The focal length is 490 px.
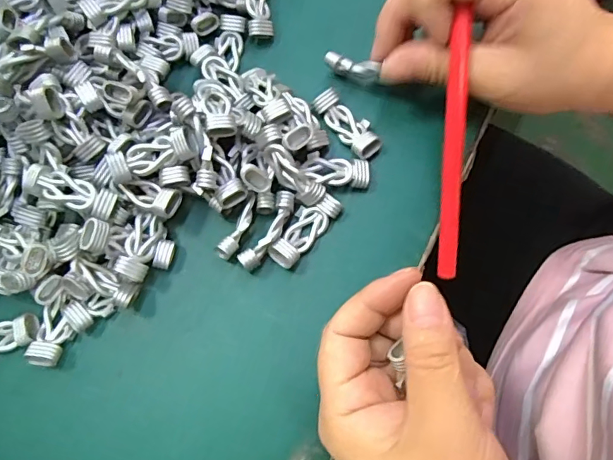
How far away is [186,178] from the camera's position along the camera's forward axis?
24.6 cm

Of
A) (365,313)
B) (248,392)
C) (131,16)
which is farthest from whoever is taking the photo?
(131,16)

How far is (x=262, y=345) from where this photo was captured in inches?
9.62

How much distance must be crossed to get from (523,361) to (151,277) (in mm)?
250

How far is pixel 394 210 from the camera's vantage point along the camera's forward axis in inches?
10.30

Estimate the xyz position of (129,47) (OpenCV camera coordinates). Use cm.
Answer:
(-9.8, -10.2, 27.1)

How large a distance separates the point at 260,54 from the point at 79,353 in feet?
0.638

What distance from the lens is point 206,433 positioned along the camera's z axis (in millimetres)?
233

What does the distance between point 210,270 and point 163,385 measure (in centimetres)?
6.1

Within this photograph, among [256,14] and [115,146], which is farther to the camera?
[256,14]

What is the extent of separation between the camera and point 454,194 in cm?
25.2

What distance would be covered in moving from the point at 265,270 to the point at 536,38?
0.546 ft

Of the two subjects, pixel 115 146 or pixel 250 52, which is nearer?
pixel 115 146

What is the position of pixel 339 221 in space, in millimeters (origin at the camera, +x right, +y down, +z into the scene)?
(18, -5, 261)

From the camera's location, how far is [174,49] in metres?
0.283

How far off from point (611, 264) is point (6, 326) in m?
0.381

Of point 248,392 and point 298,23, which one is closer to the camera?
point 248,392

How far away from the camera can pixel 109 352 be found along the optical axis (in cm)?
24.5

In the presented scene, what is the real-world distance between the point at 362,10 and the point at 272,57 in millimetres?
67

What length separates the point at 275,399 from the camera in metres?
0.235

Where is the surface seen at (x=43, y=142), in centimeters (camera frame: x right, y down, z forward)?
(-12.9, -4.3, 23.9)

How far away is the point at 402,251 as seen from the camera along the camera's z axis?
0.255m

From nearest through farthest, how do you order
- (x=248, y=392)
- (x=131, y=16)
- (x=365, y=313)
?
1. (x=365, y=313)
2. (x=248, y=392)
3. (x=131, y=16)
